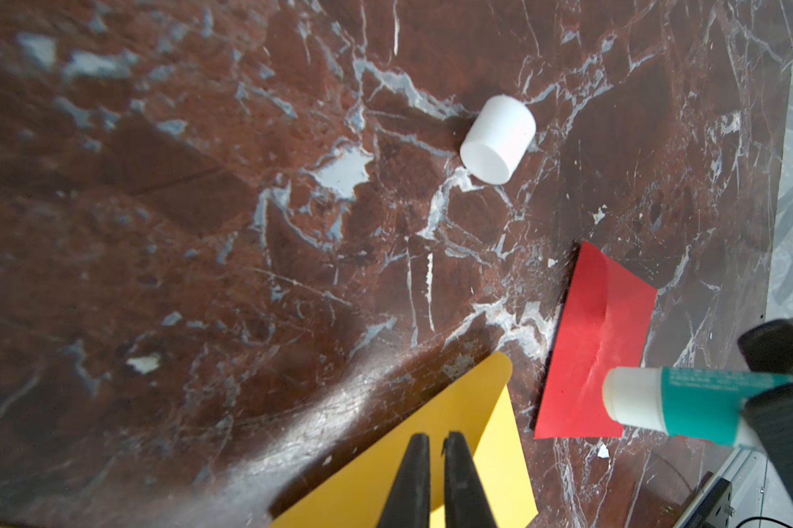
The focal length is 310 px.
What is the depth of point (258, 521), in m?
0.105
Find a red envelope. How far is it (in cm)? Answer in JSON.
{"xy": [595, 334], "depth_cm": 19.3}
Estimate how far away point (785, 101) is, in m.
0.377
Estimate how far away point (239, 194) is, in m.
0.093
